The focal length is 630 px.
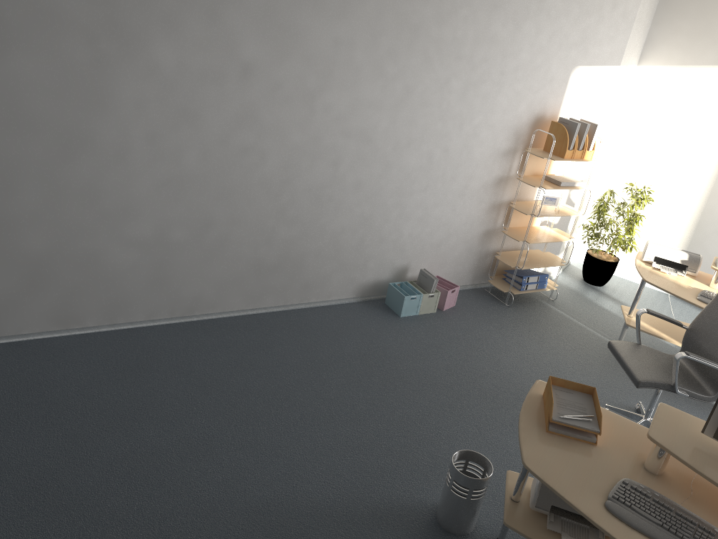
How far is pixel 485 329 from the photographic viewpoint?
5275mm

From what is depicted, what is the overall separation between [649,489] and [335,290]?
9.96ft

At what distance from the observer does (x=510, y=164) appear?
18.2 feet

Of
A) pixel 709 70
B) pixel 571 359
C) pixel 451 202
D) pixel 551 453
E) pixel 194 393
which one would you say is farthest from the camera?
pixel 709 70

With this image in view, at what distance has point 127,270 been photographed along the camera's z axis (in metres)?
4.23

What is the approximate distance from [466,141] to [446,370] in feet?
6.24

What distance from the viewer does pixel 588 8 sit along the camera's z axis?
5.21 meters

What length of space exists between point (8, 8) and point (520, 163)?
4.01 m

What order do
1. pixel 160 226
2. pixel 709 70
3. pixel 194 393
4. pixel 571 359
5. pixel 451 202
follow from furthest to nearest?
pixel 709 70
pixel 451 202
pixel 571 359
pixel 160 226
pixel 194 393

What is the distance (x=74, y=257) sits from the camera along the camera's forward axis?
401 centimetres

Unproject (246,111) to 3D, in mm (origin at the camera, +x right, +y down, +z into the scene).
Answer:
(-735, -1037, 4150)

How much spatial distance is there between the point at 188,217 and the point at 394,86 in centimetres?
175

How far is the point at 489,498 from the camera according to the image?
3.47m

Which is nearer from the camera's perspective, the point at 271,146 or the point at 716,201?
the point at 271,146

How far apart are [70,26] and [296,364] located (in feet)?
8.02

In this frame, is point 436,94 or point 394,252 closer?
point 436,94

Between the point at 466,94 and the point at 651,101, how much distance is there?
8.26ft

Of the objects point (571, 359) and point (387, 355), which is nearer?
point (387, 355)

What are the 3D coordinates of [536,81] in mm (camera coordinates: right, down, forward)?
(1486, -1567, 5287)

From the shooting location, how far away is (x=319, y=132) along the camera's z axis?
4486 mm

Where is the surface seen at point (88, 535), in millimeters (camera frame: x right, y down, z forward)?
(-1206, 1185, 2826)

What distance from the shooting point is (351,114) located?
4.55 m

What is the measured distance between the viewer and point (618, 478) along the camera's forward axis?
2.65 metres
